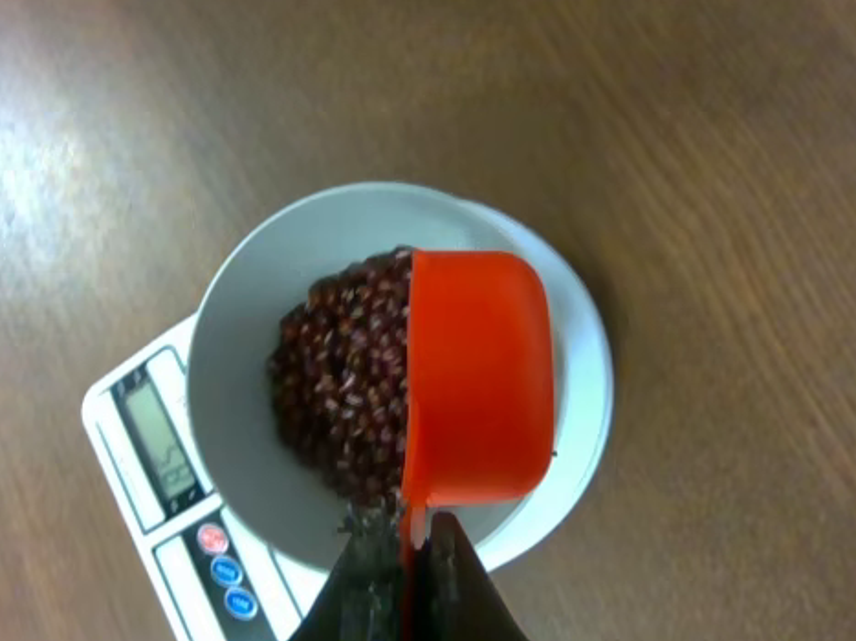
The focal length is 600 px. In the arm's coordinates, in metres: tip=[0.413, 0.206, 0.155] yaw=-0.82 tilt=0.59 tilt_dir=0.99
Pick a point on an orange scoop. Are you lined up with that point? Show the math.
Orange scoop: at (471, 455)
Spot straight below the gripper: (481, 458)
Offset right in the image ≈ 0.008 m
Offset up in the image ≈ 0.013 m
Image right, in the arm's axes = (cos(yaw), sin(yaw)) = (cos(-0.82), sin(-0.82)) = (0.682, -0.731)
Image up, in the arm's axes = (-sin(yaw), cos(yaw)) = (0.731, 0.682)
Move = offset right × image right + offset up × image up = 0.008 × (0.682, -0.731) + 0.013 × (0.731, 0.682) = (0.015, 0.003) m
Target = tip + move = (0.413, 0.206) + (0.015, 0.003) = (0.428, 0.209) m
Length of the move = √(0.015² + 0.003²) = 0.015 m
Lined up (within 0.02 m)? 0.015 < 0.02, so yes
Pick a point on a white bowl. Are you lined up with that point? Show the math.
White bowl: at (349, 222)
Spot straight below the gripper: (481, 458)
Offset right in the image ≈ -0.040 m
Offset up in the image ≈ 0.084 m
Image right, in the arm's axes = (cos(yaw), sin(yaw)) = (cos(-0.82), sin(-0.82)) = (0.682, -0.731)
Image up, in the arm's axes = (-sin(yaw), cos(yaw)) = (0.731, 0.682)
Move = offset right × image right + offset up × image up = -0.040 × (0.682, -0.731) + 0.084 × (0.731, 0.682) = (0.034, 0.087) m
Target = tip + move = (0.413, 0.206) + (0.034, 0.087) = (0.447, 0.293) m
Length of the move = √(0.034² + 0.087²) = 0.093 m
Lined up (within 0.02 m)? 0.093 ≥ 0.02, so no
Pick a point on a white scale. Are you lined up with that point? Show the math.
White scale: at (235, 590)
Spot straight below the gripper: (481, 458)
Offset right in the image ≈ -0.102 m
Offset up in the image ≈ -0.057 m
Image right, in the arm's axes = (cos(yaw), sin(yaw)) = (cos(-0.82), sin(-0.82)) = (0.682, -0.731)
Image up, in the arm's axes = (-sin(yaw), cos(yaw)) = (0.731, 0.682)
Move = offset right × image right + offset up × image up = -0.102 × (0.682, -0.731) + (-0.057) × (0.731, 0.682) = (-0.111, 0.036) m
Target = tip + move = (0.413, 0.206) + (-0.111, 0.036) = (0.302, 0.242) m
Length of the move = √((-0.111)² + 0.036²) = 0.117 m
Lined up (within 0.02 m)? 0.117 ≥ 0.02, so no
